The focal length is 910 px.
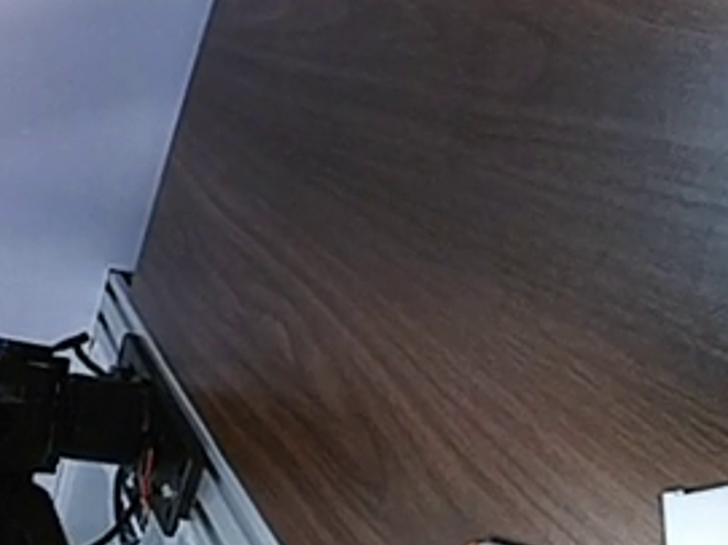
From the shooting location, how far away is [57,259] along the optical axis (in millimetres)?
786

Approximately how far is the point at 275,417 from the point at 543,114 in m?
0.237

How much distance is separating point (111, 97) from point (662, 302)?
0.593 meters

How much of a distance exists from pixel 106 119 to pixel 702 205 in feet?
1.976

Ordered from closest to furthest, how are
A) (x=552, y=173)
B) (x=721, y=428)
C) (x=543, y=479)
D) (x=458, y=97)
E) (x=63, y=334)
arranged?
(x=721, y=428) → (x=543, y=479) → (x=552, y=173) → (x=458, y=97) → (x=63, y=334)

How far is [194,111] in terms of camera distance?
2.288 feet

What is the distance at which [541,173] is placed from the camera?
33.9cm

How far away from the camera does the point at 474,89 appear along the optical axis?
38.6 centimetres

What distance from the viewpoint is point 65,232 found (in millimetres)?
781

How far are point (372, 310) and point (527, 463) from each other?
0.130 meters

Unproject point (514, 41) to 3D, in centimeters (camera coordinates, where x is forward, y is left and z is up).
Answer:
(36.6, -6.3, 9.5)

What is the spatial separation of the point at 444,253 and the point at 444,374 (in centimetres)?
5.2

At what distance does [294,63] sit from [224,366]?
193 mm

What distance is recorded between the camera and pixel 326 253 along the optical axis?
1.554 feet

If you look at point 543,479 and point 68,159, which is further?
point 68,159

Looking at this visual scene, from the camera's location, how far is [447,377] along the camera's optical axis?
368mm

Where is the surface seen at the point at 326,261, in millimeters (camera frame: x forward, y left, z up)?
(472, 19, 6)

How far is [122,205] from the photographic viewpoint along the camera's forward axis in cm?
79.3

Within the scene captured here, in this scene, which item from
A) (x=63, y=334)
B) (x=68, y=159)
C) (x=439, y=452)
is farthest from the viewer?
(x=63, y=334)

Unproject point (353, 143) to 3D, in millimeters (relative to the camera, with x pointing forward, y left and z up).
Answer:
(469, 6, 67)

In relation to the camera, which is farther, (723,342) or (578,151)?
(578,151)

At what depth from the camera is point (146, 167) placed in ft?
2.597

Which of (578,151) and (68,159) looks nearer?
(578,151)
